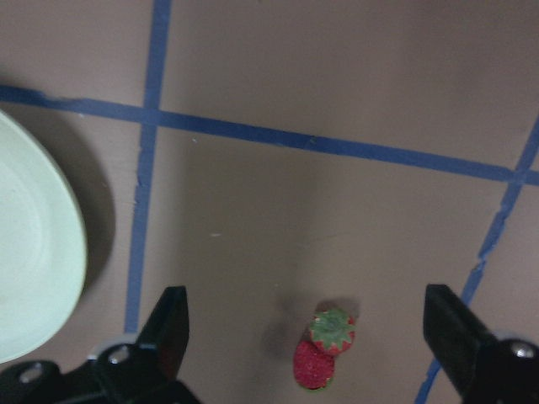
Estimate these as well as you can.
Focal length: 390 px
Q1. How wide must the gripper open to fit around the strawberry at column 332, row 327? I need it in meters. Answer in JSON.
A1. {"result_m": 0.030}

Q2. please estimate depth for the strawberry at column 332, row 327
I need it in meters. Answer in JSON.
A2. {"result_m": 0.269}

